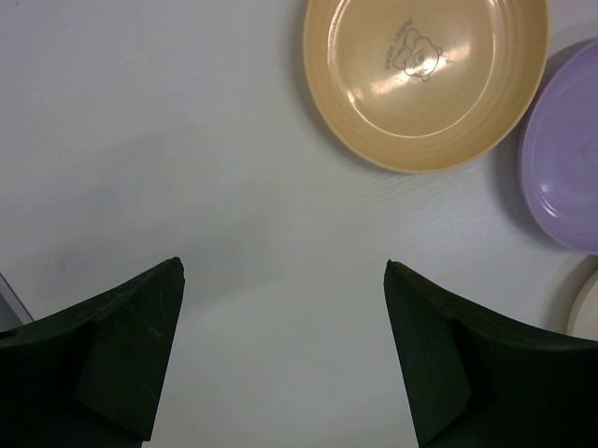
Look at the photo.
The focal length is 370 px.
Which side of the image centre has room free of the lilac plate at [559, 140], left or right? -> Left
Should the operator aim the camera further left or right to push the round yellow-orange plastic plate at [422, 83] out of the frame sooner? -> Left
